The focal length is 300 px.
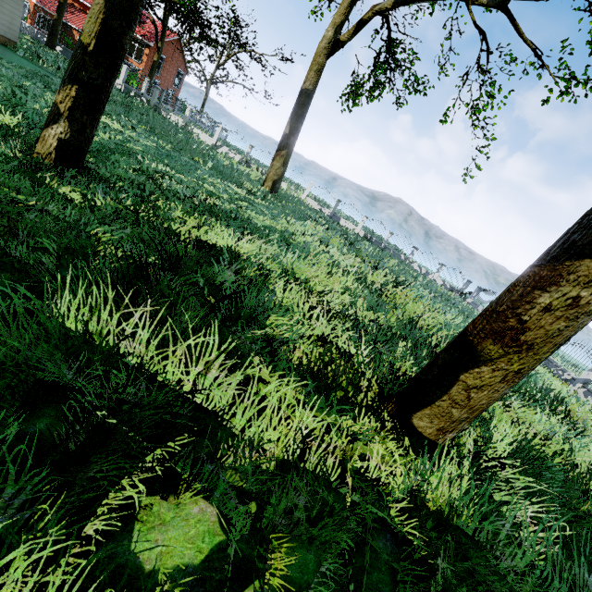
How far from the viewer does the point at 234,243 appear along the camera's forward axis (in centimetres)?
708

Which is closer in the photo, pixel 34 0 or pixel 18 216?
pixel 18 216

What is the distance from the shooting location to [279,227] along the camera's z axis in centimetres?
1300

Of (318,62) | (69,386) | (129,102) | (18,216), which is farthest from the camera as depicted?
(129,102)

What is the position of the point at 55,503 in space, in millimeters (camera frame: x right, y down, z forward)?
(-1460, 1263, 1801)

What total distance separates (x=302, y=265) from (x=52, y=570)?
7351 millimetres

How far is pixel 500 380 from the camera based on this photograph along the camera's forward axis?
3635mm

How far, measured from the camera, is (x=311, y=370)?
152 inches

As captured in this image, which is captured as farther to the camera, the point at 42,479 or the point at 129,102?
the point at 129,102

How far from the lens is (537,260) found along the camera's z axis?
3.42 metres

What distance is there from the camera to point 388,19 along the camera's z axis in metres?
18.3

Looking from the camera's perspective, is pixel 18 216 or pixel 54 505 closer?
pixel 54 505

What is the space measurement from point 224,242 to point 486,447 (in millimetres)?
6603

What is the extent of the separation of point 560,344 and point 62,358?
517 cm

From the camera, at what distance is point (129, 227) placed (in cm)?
484

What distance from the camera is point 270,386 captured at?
310cm

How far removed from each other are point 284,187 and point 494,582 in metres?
29.1

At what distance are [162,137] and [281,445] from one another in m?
18.4

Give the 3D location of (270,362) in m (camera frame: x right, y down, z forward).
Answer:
(-0.36, 0.94, 4.20)

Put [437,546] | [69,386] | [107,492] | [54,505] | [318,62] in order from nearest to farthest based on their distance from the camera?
[54,505]
[107,492]
[69,386]
[437,546]
[318,62]

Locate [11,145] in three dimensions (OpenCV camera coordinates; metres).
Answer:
(-5.36, -2.83, 5.57)

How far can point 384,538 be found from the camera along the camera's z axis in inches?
109

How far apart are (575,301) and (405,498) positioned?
281 cm
